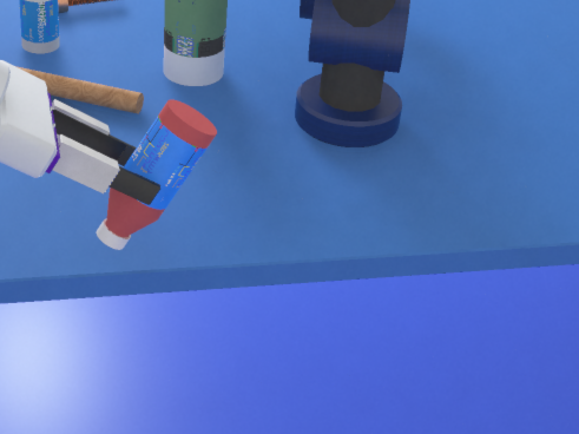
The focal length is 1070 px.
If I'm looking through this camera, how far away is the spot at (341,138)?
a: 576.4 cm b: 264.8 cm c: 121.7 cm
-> c
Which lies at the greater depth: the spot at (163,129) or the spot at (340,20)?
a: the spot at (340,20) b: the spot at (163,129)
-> a
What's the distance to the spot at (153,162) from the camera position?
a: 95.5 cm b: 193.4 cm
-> a
